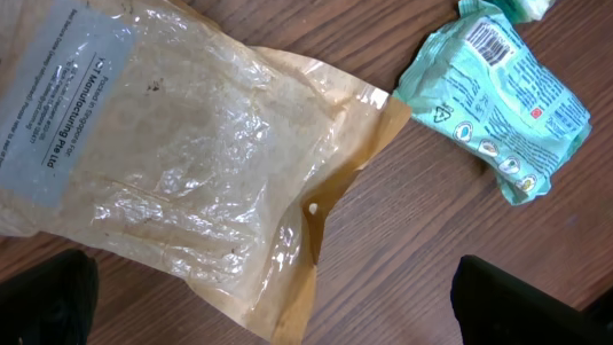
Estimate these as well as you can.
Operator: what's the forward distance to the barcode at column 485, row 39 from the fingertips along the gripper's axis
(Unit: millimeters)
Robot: 134 millimeters
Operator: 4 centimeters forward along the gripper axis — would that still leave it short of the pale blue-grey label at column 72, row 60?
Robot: yes
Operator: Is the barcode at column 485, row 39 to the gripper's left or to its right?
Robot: right
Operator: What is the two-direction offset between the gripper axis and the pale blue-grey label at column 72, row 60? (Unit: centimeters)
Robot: left: 7.5 centimeters; up: 3.7 centimeters
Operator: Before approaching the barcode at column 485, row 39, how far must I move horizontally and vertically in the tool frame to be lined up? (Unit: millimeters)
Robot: right: 116 millimeters; up: 33 millimeters
